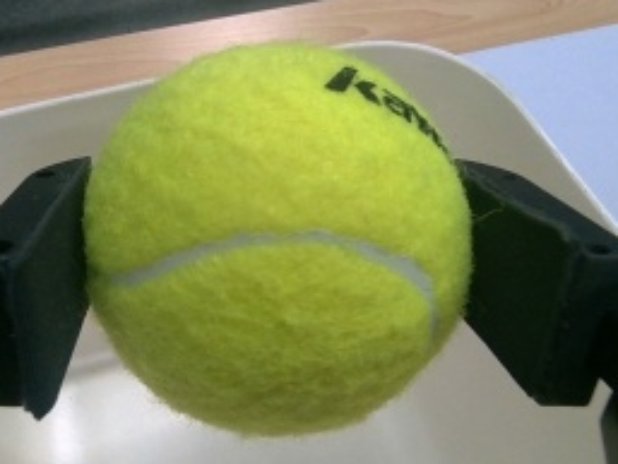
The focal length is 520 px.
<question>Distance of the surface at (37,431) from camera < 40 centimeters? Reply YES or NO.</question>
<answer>YES.</answer>
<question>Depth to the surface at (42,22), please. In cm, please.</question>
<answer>126.7</answer>
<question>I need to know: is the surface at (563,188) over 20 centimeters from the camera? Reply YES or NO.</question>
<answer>NO.</answer>
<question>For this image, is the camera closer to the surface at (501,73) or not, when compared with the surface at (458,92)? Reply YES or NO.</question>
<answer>NO.</answer>
